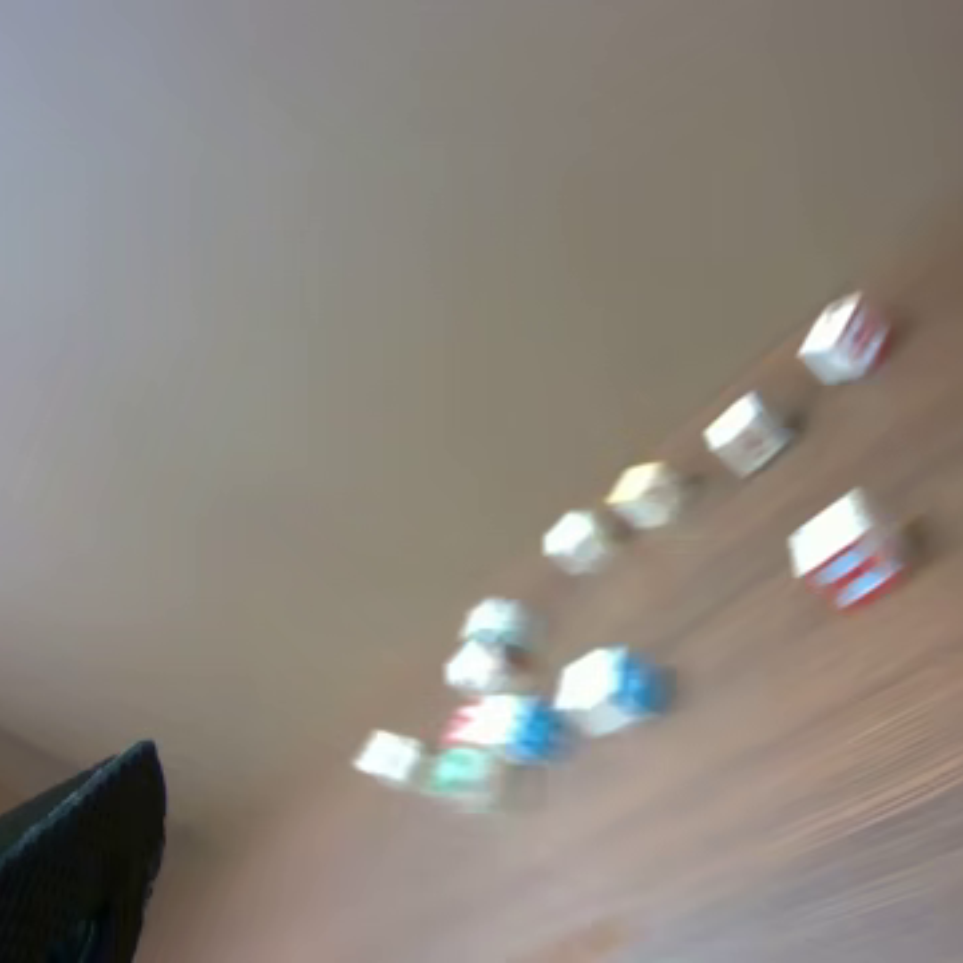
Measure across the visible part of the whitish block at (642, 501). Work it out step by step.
Actual size ~ 4.5 cm
Edges: (626, 522), (670, 468)
Size in the image = sqrt((670 - 626)**2 + (522 - 468)**2) = 70 px
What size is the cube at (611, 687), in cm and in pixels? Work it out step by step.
Actual size ~ 5.5 cm
Edges: (560, 710), (656, 669)
Size in the image = sqrt((656 - 560)**2 + (710 - 669)**2) = 104 px
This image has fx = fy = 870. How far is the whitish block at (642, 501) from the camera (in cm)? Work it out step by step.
Depth = focal length * actual size / size in the image = 870 * 4.5 / 70 = 55.9 cm
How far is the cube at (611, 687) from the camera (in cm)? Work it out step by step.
Depth = focal length * actual size / size in the image = 870 * 5.5 / 104 = 46.0 cm
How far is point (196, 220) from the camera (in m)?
0.604
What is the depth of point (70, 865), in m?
0.078
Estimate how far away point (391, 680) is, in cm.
79.8
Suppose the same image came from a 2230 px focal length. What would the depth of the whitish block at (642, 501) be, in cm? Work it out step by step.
Depth = focal length * actual size / size in the image = 2230 * 4.5 / 70 = 143.4 cm
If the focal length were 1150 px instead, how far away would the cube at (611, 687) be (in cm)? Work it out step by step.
Depth = focal length * actual size / size in the image = 1150 * 5.5 / 104 = 60.8 cm
